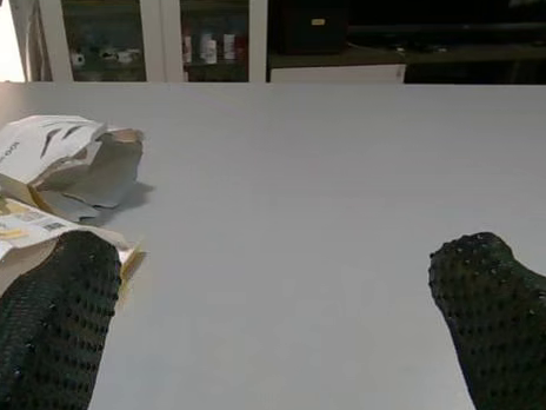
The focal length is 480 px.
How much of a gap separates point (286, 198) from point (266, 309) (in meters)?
0.143

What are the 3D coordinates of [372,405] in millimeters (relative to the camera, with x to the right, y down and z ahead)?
(41, 84, 199)

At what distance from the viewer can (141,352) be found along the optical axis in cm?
22.1

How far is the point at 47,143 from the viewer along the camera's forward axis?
32.8 centimetres

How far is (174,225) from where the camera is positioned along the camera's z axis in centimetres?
33.8

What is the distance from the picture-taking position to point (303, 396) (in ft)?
0.661

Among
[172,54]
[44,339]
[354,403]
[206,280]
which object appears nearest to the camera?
[44,339]

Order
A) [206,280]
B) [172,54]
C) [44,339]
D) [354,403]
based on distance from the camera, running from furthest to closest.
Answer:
[172,54] → [206,280] → [354,403] → [44,339]

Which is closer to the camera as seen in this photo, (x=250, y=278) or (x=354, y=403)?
(x=354, y=403)

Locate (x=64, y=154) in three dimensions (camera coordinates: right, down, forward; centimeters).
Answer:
(-14.0, -3.3, 31.1)

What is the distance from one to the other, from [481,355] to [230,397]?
137mm

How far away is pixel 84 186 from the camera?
1.109 feet

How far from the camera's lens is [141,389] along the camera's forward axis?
0.201 m

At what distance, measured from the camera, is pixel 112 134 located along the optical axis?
328mm

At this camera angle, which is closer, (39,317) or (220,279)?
(39,317)

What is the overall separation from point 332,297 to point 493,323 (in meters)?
0.184

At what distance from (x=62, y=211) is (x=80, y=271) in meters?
0.273

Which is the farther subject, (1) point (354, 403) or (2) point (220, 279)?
(2) point (220, 279)

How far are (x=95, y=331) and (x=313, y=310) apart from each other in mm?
182

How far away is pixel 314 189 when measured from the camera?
40.1cm

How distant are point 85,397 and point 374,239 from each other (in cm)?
26.8

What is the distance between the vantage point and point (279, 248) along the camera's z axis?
313 millimetres

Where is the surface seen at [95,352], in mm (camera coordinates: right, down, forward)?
(-32, 27, 84)
